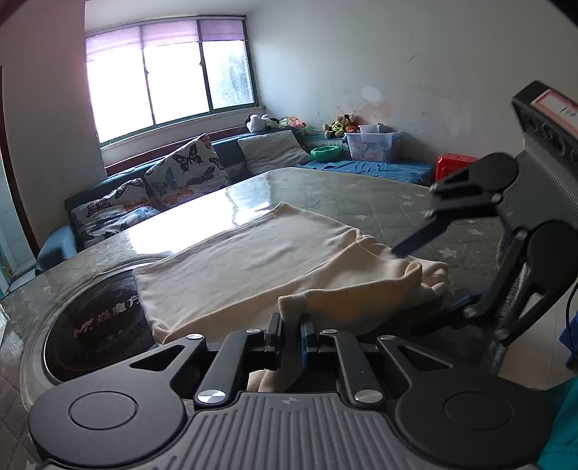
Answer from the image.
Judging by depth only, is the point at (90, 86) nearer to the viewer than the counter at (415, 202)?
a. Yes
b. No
b
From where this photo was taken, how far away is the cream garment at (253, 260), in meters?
0.3m
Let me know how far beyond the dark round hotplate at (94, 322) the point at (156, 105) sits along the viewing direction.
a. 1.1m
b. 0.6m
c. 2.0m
c
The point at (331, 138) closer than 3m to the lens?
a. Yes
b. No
a
